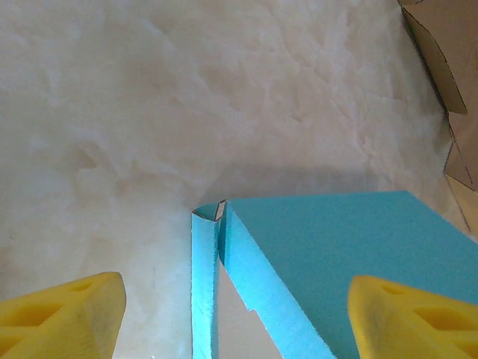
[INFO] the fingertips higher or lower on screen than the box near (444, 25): lower
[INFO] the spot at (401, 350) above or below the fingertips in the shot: below
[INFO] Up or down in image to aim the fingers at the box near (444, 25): up
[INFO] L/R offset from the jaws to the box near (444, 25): right: 25.7 cm
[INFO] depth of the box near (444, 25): 36.1 cm
